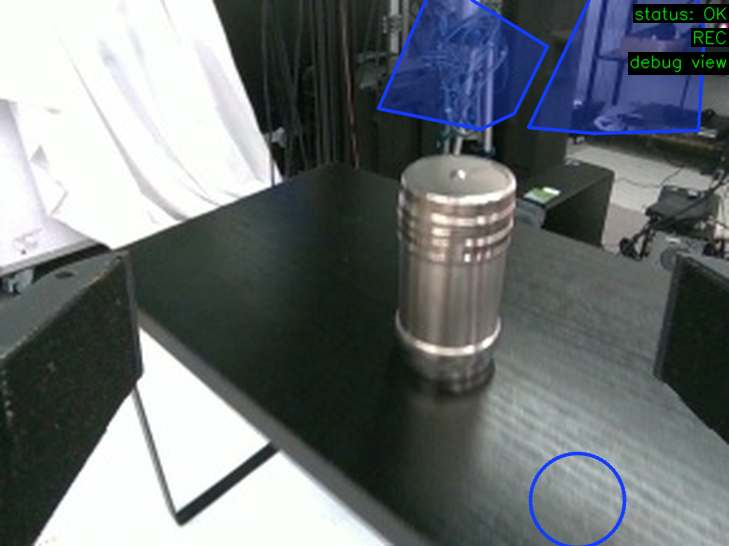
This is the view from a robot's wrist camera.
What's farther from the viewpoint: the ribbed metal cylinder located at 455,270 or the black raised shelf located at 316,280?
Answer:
the black raised shelf
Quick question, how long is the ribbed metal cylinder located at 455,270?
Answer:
0.091 metres
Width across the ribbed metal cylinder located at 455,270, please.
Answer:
0.038 metres
